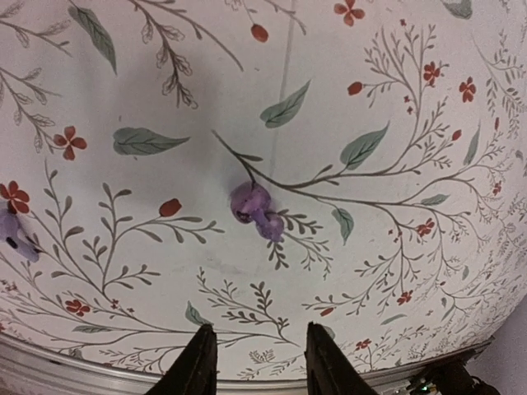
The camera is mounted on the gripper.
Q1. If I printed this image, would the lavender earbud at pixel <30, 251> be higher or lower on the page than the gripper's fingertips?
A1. Higher.

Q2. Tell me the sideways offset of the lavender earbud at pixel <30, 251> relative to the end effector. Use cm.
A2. Left: 12.0 cm.

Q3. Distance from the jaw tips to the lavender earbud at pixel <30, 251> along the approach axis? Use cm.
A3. 2.3 cm.

